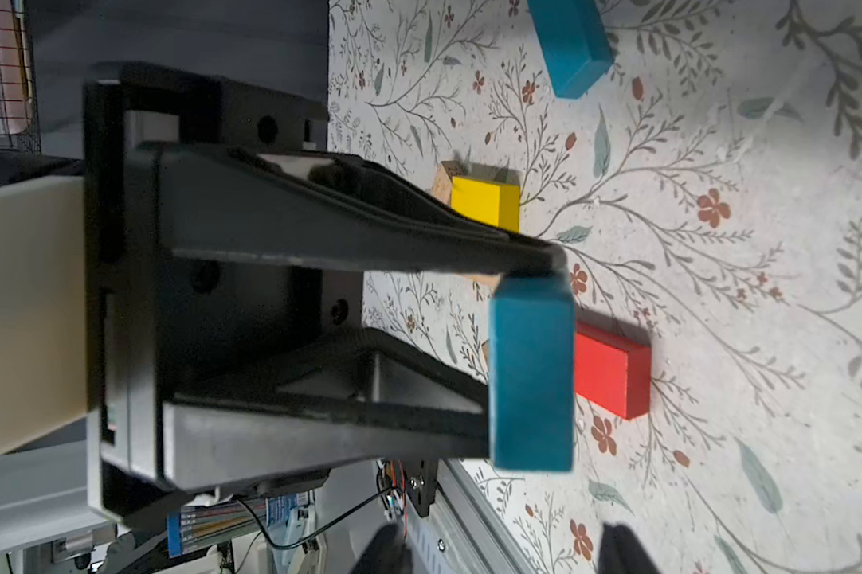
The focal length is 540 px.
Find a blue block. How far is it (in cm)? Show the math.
Pixel: (566, 16)
Endpoints: (536, 33), (598, 13)
Size in pixels = √((598 - 536)² + (33 - 13)²) = 65 px
Real size ≈ 3.3 cm
Depth = focal length × real size / size in pixels = 540 × 3.3 / 65 = 27.4 cm
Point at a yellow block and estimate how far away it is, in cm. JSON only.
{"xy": [486, 202], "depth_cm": 32.2}
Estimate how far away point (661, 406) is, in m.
0.236
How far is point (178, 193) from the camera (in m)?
0.109
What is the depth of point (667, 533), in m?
0.238
